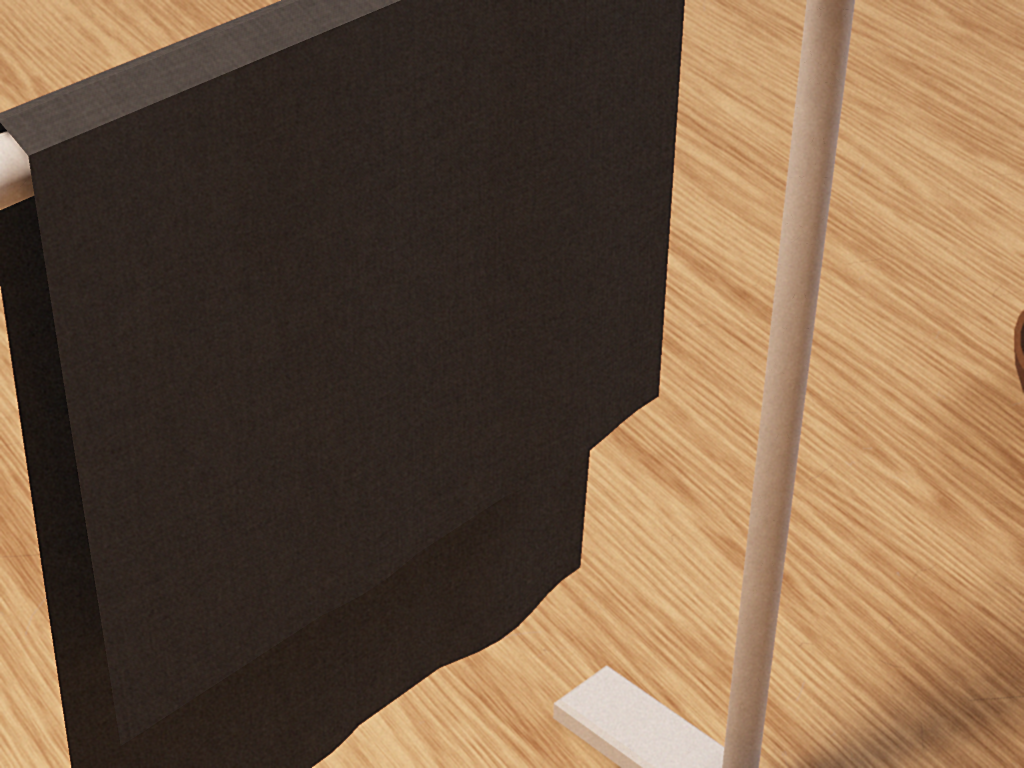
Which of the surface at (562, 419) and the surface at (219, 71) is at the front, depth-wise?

surface at (219, 71)

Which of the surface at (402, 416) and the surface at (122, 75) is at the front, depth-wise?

surface at (122, 75)

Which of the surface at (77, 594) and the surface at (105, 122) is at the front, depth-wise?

surface at (105, 122)

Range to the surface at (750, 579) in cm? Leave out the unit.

71.6

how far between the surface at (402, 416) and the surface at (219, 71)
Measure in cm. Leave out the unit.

11.8

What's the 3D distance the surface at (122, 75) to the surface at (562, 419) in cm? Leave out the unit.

18.5

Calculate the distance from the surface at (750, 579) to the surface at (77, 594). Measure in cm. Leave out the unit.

28.8

